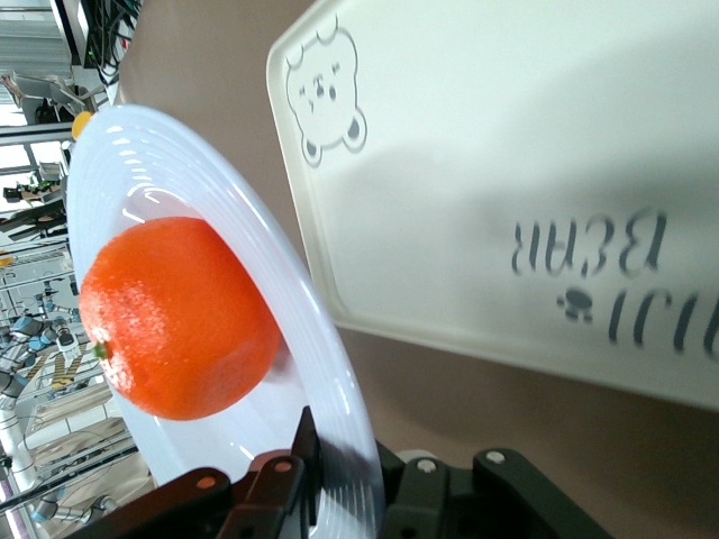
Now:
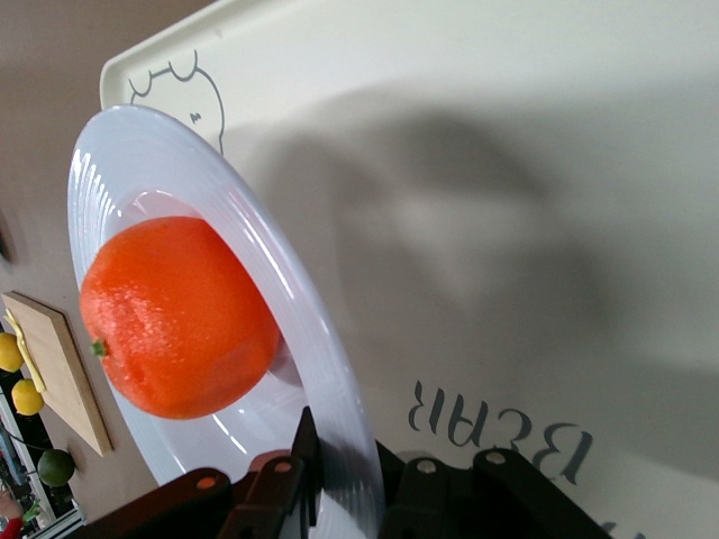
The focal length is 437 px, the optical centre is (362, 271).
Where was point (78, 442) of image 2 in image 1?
hidden
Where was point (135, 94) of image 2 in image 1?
[290, 69]
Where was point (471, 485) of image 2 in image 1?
on the gripper
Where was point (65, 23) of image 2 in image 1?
[241, 35]
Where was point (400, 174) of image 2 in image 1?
[492, 50]
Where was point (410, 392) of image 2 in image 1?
[511, 238]
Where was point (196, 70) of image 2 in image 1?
[336, 32]
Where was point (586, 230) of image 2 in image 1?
[639, 35]
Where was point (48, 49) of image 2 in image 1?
[227, 61]
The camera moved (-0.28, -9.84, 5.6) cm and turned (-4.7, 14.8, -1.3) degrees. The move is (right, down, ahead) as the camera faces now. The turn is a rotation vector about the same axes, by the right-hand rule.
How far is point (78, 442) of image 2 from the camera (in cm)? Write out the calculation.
Same point in image 1: hidden, so can't triangulate
Depth by eye ≈ 87.1 cm
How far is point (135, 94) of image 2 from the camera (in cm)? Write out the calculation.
Same point in image 1: (290, 69)
Lens distortion: small
Corrected for the turn = (290, 69) rotated by (4.7, -14.8, 1.3) degrees = (165, 1)
Shift in y = 1 - 94 = -93 px
Pixels from centre = 1 - 271 = -270 px
Depth = (focal length · move down - pixels from centre · move ahead) / shift = (437 · (-9.84) - (-270) · 5.6) / (-93) = (-4300.08 - (-1512)) / (-93) = -2788.08 / (-93) = 30.0 cm
